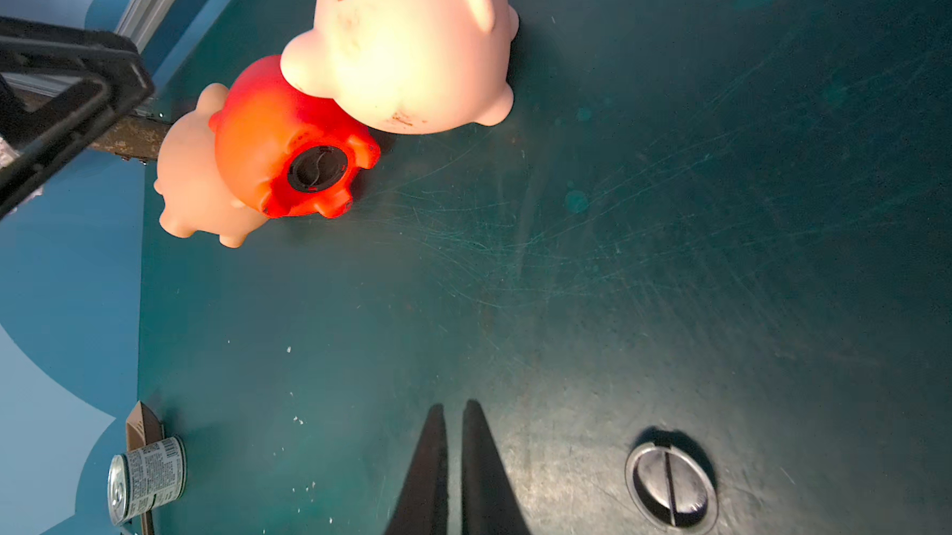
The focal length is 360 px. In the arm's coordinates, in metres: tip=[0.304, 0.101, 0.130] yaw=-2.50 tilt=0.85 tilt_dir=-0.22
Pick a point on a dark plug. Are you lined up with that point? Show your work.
Dark plug: at (317, 169)
Going straight down, the gripper lands at: (583, 358)
Error right in the picture: about -0.188 m
Error up in the picture: about 0.121 m
Picture right, in the arm's axes = (cos(yaw), sin(yaw)) = (cos(-2.50), sin(-2.50)) = (-0.801, -0.598)
Picture up, in the arm's axes = (-sin(yaw), cos(yaw)) = (0.598, -0.801)
Move = error right * picture right + error up * picture up = -0.188 * (-0.801, -0.598) + 0.121 * (0.598, -0.801) = (0.223, 0.016) m
New position = tip + move = (0.304, 0.101) + (0.223, 0.016) = (0.527, 0.117) m
Distance to move = sqrt(0.223^2 + 0.016^2) = 0.224 m
Lined up (within 0.02 m)? 0.224 >= 0.02, so no
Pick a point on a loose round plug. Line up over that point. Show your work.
Loose round plug: at (672, 483)
Going straight down, the gripper lands at: (583, 358)
Error right in the picture: about 0.038 m
Error up in the picture: about -0.048 m
Picture right, in the arm's axes = (cos(yaw), sin(yaw)) = (cos(-2.50), sin(-2.50)) = (-0.801, -0.598)
Picture up, in the arm's axes = (-sin(yaw), cos(yaw)) = (0.598, -0.801)
Move = error right * picture right + error up * picture up = 0.038 * (-0.801, -0.598) + (-0.048) * (0.598, -0.801) = (-0.059, 0.016) m
New position = tip + move = (0.304, 0.101) + (-0.059, 0.016) = (0.245, 0.117) m
Distance to move = sqrt((-0.059)^2 + 0.016^2) = 0.061 m
Lined up to begin with (within 0.02 m)? 0.061 >= 0.02, so no
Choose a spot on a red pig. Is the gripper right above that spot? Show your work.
Red pig: at (288, 139)
Going straight down, the gripper lands at: (583, 358)
Error right in the picture: about -0.166 m
Error up in the picture: about 0.127 m
Picture right, in the arm's axes = (cos(yaw), sin(yaw)) = (cos(-2.50), sin(-2.50)) = (-0.801, -0.598)
Picture up, in the arm's axes = (-sin(yaw), cos(yaw)) = (0.598, -0.801)
Move = error right * picture right + error up * picture up = -0.166 * (-0.801, -0.598) + 0.127 * (0.598, -0.801) = (0.209, -0.002) m
New position = tip + move = (0.304, 0.101) + (0.209, -0.002) = (0.513, 0.099) m
Distance to move = sqrt(0.209^2 + (-0.002)^2) = 0.209 m
Lined up (within 0.02 m)? 0.209 >= 0.02, so no
